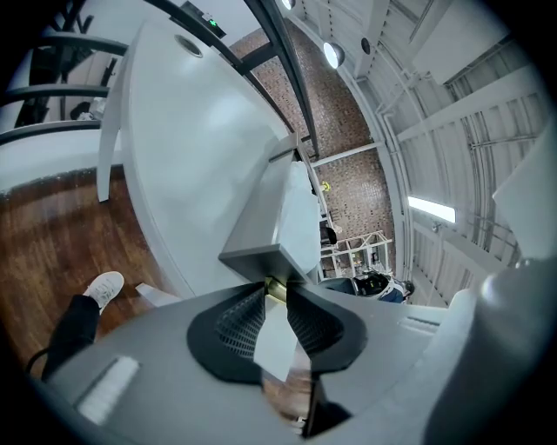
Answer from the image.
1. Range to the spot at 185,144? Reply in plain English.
Approximately 0.09 meters.
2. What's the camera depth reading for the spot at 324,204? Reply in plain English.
Somewhere near 2.12 meters.
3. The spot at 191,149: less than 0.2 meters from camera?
Yes
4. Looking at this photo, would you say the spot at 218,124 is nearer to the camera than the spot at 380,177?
Yes
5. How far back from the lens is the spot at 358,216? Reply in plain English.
Close to 2.96 meters.
